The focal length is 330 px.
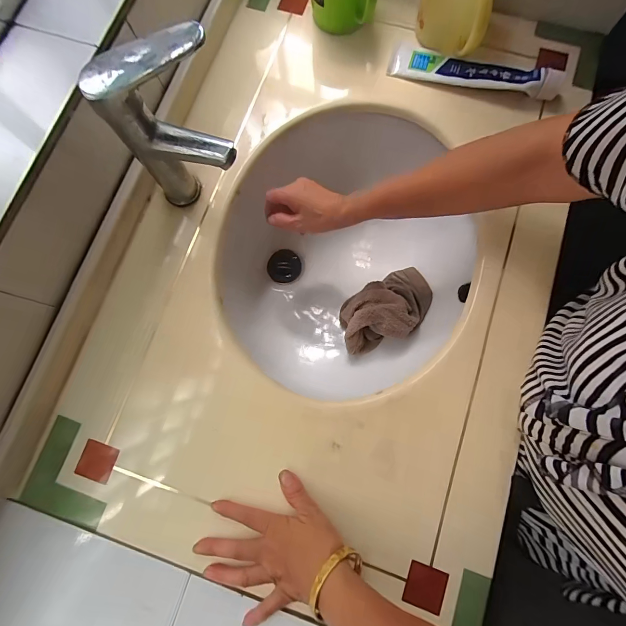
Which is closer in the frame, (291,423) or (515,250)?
(291,423)

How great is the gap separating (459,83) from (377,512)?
1.774ft

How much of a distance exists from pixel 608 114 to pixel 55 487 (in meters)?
0.599

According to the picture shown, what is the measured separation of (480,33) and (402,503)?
1.841ft

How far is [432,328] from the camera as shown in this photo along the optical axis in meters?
0.488

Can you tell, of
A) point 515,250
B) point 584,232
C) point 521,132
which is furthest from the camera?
point 515,250

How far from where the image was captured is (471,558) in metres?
0.342

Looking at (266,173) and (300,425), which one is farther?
(266,173)

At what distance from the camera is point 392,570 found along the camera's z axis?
1.119 feet

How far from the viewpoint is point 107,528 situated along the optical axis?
0.351 metres

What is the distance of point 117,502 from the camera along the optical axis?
0.356 meters

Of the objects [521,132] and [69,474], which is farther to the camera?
[69,474]

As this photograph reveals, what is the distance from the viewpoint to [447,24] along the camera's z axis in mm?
419

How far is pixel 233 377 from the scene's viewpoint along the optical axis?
1.263 ft

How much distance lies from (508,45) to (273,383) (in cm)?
55.8

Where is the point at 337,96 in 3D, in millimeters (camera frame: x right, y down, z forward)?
(34, -299, 456)

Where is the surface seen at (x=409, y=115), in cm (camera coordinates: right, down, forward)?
(13.2, -27.1, 45.4)

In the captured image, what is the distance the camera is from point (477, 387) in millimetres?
379

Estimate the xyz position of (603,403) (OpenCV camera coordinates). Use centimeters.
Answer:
(17.7, 5.5, 20.1)

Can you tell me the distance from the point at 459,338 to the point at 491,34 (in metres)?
0.431

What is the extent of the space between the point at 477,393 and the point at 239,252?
43.7cm

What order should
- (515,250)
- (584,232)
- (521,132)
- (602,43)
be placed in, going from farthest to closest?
(602,43) > (515,250) > (584,232) > (521,132)

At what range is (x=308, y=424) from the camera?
1.220ft
